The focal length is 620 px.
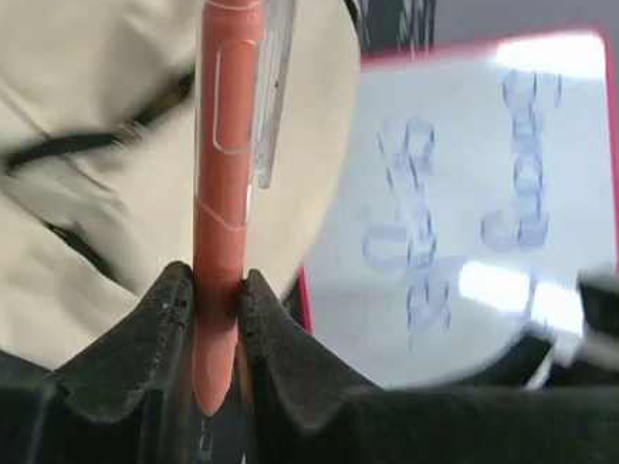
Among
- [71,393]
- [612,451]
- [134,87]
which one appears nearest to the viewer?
[612,451]

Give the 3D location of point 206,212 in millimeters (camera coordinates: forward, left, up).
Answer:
(114, 20, 4)

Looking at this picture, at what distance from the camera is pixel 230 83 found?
3.70 inches

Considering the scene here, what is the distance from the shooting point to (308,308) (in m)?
0.520

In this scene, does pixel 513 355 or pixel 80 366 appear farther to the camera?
pixel 513 355

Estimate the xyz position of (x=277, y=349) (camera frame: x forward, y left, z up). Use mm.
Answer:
(92, 5, -17)

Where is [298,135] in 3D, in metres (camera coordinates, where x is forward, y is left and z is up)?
(0.414, 0.008, 0.065)

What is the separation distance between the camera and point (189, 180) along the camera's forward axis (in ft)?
1.088

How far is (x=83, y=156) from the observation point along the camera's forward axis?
0.793 ft

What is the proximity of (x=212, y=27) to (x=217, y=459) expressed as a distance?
44.3cm

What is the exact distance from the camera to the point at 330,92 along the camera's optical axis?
1.435 feet

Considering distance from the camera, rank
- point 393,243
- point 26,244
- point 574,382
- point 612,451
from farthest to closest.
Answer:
point 393,243
point 574,382
point 26,244
point 612,451

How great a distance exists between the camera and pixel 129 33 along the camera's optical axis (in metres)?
0.232

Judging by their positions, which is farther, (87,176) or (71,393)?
(87,176)

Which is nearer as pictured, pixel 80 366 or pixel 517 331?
pixel 80 366

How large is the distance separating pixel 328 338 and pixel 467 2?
574 millimetres

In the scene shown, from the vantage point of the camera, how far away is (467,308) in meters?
0.562

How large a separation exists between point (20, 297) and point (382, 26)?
0.550 meters

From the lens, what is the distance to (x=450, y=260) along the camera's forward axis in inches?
21.45

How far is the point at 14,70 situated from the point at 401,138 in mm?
342

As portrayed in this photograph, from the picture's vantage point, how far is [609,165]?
56.6 cm

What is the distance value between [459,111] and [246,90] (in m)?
0.441

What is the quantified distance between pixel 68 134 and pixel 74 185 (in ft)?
0.087
